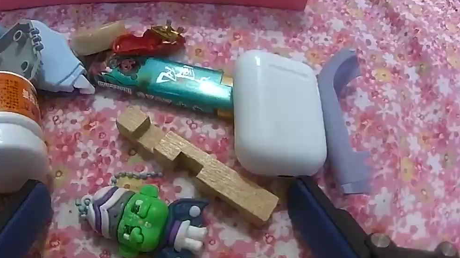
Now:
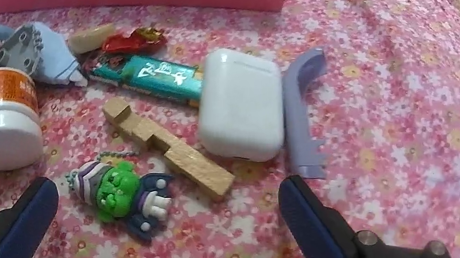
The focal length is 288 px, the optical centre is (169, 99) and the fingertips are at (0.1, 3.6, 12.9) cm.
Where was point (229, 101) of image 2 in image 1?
[268, 110]
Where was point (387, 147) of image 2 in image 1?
[423, 155]
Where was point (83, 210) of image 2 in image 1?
[98, 244]
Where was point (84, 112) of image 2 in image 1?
[93, 125]
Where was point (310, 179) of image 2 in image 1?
[355, 194]
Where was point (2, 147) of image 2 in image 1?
out of view
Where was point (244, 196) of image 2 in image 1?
[285, 219]
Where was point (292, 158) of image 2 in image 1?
[336, 173]
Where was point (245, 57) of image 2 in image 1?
[279, 60]
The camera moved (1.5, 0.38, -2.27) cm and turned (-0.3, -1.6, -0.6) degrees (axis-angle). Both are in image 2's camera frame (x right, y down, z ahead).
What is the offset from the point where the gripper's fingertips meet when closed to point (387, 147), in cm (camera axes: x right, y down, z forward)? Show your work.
Same point in image 1: (423, 155)
Lens distortion: too large to triangulate
Depth ≈ 12.4 cm
Right of the camera ≈ 12.1 cm
Down from the camera ≈ 2.7 cm
From the fingertips = (right, down, depth) - fingertips = (12.1, 2.7, 12.4) - (0.1, 3.6, 12.9) = (12.0, -0.9, -0.5) cm
Is that point where the fingertips would close? no
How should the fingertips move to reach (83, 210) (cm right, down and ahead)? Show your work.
Same point in image 1: (98, 244)
Lens distortion: too large to triangulate
Depth ≈ 12.6 cm
Right of the camera ≈ -4.1 cm
Down from the camera ≈ 5.3 cm
From the fingertips = (right, down, depth) - fingertips = (-4.1, 5.3, 12.6) - (0.1, 3.6, 12.9) = (-4.2, 1.7, -0.3) cm
Is that point where the fingertips would close? maybe
